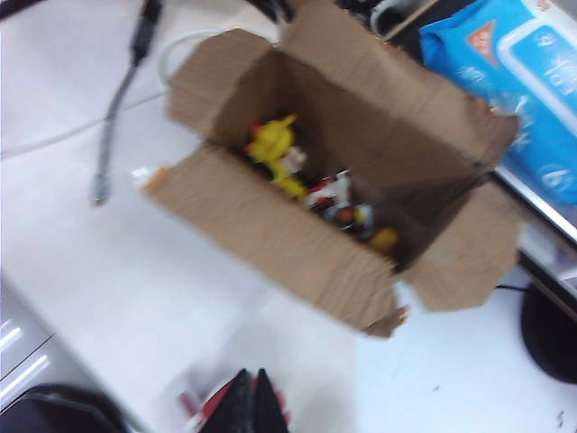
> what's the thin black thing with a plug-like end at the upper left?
a black cable
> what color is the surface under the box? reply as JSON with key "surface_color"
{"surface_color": "white"}
> Tell me how far into the scene the spot near 275,149 sits, measured from the camera. I need it in mm.
386 mm
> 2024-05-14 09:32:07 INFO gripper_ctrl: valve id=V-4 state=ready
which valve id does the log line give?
V-4
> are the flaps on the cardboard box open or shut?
The flaps are open.
